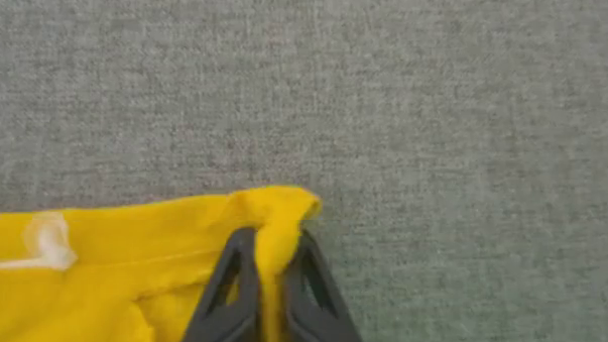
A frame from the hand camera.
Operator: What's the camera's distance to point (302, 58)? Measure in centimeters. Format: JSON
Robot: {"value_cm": 11.5}
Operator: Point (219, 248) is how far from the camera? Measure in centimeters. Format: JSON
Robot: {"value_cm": 9.8}
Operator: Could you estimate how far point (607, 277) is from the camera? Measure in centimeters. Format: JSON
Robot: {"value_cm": 11.1}
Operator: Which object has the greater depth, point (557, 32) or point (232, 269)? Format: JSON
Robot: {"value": "point (557, 32)"}
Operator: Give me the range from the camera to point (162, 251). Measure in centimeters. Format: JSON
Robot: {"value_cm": 9.6}
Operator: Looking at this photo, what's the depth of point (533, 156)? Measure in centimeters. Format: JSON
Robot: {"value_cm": 11.6}
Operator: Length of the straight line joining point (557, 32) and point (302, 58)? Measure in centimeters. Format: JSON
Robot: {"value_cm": 6.4}
